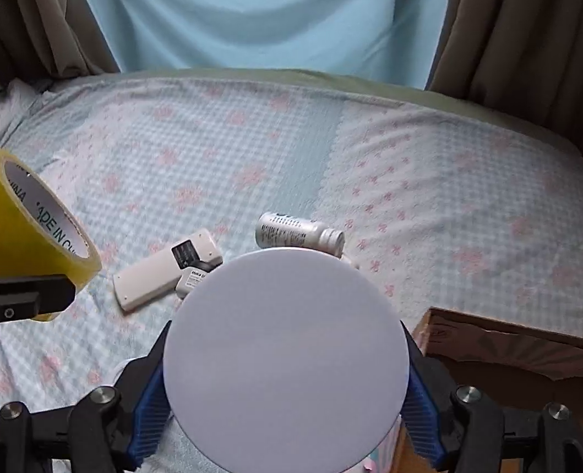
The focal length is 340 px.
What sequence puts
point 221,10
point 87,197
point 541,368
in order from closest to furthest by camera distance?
point 541,368
point 87,197
point 221,10

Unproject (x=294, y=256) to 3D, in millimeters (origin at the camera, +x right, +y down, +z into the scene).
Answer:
(1, 6, 96)

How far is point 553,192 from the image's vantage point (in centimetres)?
41.1

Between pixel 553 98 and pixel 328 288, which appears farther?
pixel 553 98

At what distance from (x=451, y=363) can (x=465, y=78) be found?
544mm

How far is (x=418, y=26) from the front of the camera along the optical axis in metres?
0.63

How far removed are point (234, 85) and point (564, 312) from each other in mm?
638

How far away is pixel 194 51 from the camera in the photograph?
2.694ft

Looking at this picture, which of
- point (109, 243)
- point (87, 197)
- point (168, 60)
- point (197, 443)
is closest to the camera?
point (197, 443)

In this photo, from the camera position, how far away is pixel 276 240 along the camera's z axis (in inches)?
14.00

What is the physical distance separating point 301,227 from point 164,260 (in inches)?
6.43

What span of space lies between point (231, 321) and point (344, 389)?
0.114ft

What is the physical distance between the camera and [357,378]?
3.21 inches

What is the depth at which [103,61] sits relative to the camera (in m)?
0.83

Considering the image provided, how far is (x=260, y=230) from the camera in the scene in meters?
0.37

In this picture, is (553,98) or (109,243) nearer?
(109,243)

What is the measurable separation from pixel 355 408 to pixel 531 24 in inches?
27.39

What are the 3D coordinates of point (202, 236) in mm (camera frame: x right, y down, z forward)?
(-105, 0, 393)

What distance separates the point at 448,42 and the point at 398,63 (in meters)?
0.22

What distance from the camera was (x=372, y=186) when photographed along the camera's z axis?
1.417 ft

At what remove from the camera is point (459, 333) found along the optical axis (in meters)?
0.25

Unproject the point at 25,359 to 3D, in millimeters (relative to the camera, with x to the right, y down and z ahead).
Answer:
(-330, 153, 303)

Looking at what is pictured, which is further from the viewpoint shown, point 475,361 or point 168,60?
point 168,60
